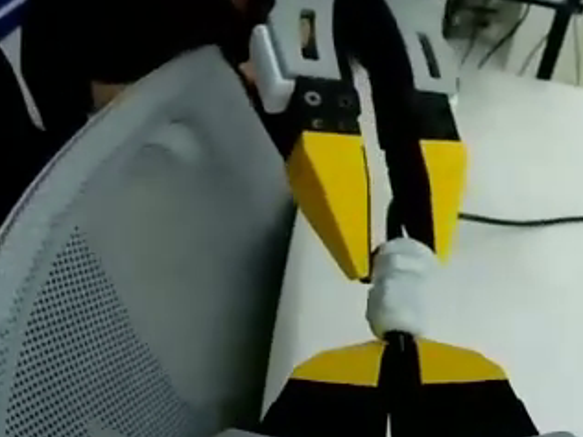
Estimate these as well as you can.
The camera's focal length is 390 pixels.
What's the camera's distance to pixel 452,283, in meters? 0.306 m from the camera.
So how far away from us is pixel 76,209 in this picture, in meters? I'd estimate 0.213 m.
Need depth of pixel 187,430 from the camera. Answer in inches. Maybe 9.7 in.
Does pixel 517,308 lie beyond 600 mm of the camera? no
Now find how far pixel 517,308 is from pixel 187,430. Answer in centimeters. Looks like 27.5 cm.
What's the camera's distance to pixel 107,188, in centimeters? 23.3 cm.
